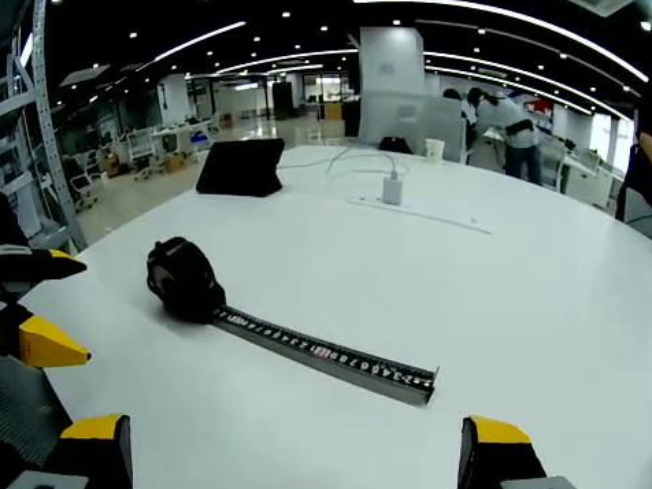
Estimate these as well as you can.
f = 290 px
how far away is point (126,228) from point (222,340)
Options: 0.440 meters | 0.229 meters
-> 0.440 meters
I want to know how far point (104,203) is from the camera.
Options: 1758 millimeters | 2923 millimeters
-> 2923 millimeters
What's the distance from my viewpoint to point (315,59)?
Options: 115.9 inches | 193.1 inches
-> 193.1 inches
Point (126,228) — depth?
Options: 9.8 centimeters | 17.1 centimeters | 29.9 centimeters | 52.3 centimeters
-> 52.3 centimeters
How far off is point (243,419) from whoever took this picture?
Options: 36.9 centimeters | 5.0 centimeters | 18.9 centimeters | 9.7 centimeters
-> 18.9 centimeters
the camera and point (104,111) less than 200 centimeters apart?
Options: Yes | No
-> No
